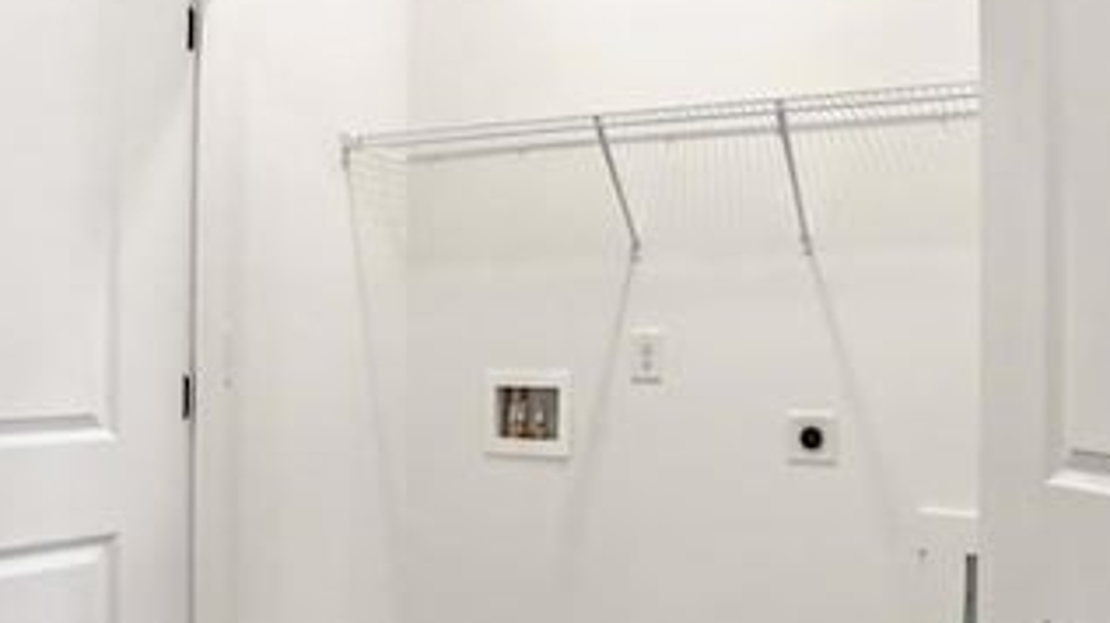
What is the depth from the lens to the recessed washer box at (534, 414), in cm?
276.4
